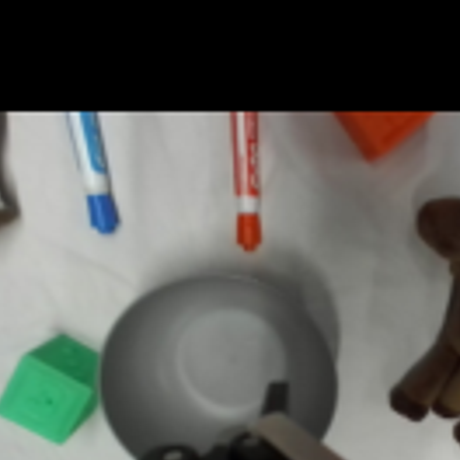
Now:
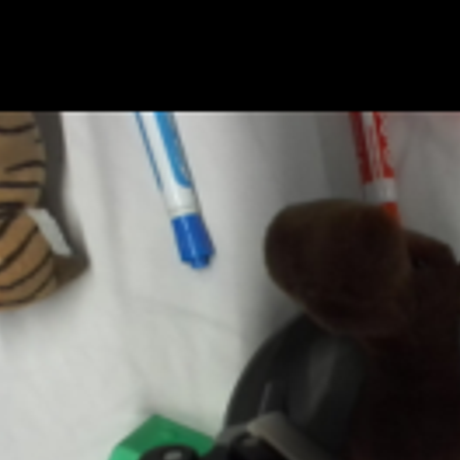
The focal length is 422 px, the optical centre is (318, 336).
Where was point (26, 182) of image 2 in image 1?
out of view
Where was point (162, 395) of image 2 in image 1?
[69, 322]
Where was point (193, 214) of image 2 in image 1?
[104, 194]
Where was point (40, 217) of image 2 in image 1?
out of view
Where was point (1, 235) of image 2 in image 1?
out of view
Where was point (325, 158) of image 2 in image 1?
[211, 170]
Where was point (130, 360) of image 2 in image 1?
[47, 292]
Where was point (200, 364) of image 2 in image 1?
[101, 304]
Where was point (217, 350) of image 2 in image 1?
[115, 296]
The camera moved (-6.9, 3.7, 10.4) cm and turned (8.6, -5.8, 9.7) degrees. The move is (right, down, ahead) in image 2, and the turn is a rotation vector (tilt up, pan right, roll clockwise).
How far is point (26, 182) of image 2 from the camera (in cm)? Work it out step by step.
Same point in image 1: out of view, so can't triangulate
Depth by eye ≈ 21.3 cm
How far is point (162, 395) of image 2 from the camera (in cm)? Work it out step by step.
Same point in image 1: (69, 322)
Lens distortion: small
Corrected for the turn = (69, 322) rotated by (-8.6, 5.8, -9.7) degrees = (127, 422)
Shift in x = 127 − 162 = -35 px
Pixels from centre = 127 − 318 = -191 px
Depth = (focal length × move right − pixels from centre × move ahead) ÷ shift = (422 × (-6.9) − (-191) × 10.4) ÷ (-35) = (-2911.8 − (-1986.4)) ÷ (-35) = -925.4 ÷ (-35) = 26.4 cm
